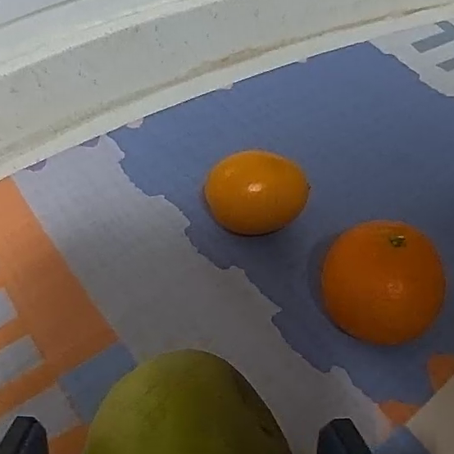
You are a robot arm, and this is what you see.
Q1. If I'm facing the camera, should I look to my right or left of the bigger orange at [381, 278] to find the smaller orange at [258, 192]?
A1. right

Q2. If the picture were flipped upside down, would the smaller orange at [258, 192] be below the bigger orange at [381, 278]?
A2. yes

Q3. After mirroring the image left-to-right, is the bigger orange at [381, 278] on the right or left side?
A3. left

